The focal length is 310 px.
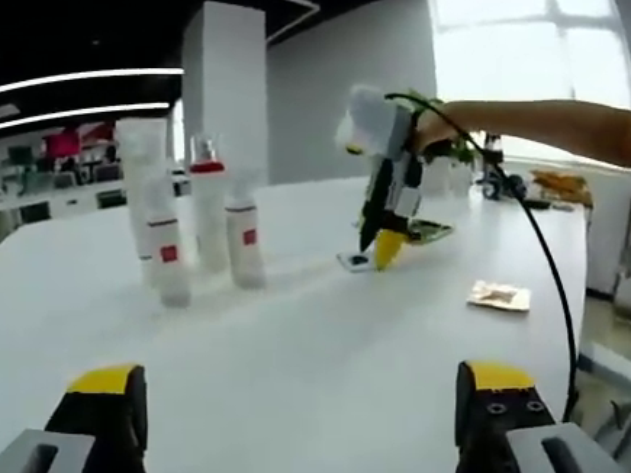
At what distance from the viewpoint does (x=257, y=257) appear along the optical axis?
12.71 inches

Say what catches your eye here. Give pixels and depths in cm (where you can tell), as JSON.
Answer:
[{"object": "short white bottle", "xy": [171, 263], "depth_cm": 26.4}, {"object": "tall white tube", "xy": [148, 187]}, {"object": "red collar", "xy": [208, 167], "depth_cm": 34.3}, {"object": "white table", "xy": [293, 340], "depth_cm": 22.5}, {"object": "small flat brown packet", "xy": [501, 296], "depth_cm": 26.5}]

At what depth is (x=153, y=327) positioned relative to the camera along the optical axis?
23.0cm

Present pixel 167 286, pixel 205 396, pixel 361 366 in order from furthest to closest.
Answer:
pixel 167 286
pixel 361 366
pixel 205 396

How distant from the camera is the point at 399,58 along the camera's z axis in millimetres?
2467

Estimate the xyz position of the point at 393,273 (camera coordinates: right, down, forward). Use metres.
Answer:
(0.090, 0.043, 0.346)

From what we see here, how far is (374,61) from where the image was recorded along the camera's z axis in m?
2.66

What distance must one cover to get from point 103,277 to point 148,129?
0.20m

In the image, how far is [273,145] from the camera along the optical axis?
160.93 inches

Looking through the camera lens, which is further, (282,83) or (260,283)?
(282,83)

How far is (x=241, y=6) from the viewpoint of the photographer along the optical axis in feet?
8.18

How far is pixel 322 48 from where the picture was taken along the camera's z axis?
121.74 inches

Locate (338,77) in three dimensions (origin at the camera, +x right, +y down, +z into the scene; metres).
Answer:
(0.277, -1.726, 3.043)

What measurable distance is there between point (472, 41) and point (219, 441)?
2863 millimetres

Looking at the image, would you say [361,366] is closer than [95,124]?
Yes

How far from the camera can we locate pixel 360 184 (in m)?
1.22

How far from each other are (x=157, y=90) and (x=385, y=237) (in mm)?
5599

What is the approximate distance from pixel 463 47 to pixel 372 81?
1.01 m
